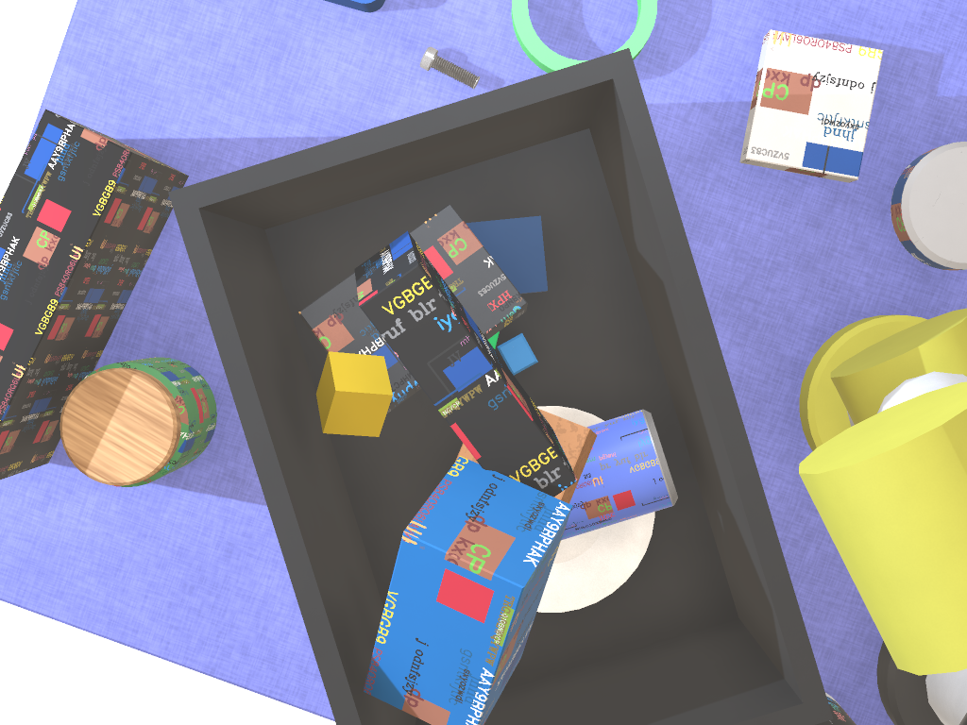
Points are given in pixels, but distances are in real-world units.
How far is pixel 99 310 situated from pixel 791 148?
47.0cm

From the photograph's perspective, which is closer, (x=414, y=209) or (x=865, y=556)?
(x=865, y=556)

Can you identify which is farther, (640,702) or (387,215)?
(387,215)

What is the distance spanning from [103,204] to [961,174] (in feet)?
1.81

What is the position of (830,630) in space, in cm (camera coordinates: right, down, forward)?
(24.1, 18.6, 100.8)

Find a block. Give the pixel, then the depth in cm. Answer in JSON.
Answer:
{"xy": [516, 250], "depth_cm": 94.9}

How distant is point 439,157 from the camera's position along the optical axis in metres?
0.89

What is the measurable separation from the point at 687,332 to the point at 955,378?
16.2cm

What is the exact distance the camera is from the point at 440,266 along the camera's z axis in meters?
0.93

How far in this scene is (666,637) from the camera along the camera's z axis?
1007 millimetres

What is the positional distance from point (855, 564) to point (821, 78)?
42.4 centimetres

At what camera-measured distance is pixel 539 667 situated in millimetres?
1009

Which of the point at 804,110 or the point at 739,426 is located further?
the point at 804,110

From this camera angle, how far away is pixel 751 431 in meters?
1.00

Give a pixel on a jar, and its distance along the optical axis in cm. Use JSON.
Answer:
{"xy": [138, 420], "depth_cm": 89.3}

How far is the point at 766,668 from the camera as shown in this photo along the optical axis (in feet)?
2.86

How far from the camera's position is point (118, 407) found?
2.928ft

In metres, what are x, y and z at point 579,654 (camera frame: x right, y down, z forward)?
(0.067, 0.203, 1.008)

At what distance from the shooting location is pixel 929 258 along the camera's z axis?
0.97 metres
